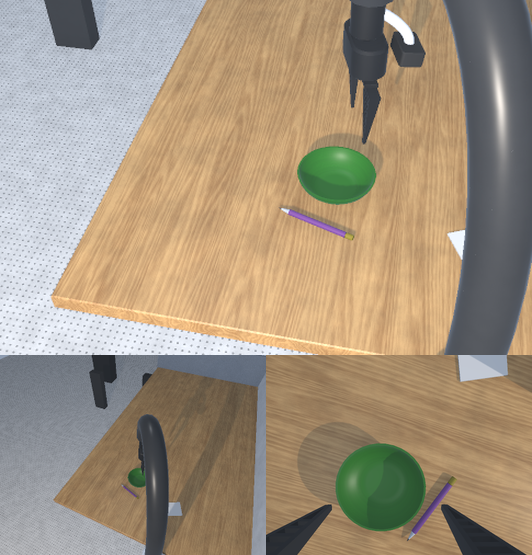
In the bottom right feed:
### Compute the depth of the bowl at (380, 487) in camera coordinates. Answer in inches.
10.9in.

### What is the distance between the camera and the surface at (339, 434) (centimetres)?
27.1cm.

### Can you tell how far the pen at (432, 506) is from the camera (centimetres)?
27.7cm.

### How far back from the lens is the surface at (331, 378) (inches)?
10.3in.

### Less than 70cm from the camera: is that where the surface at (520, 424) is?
Yes.

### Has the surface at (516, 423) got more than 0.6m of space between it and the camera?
No.

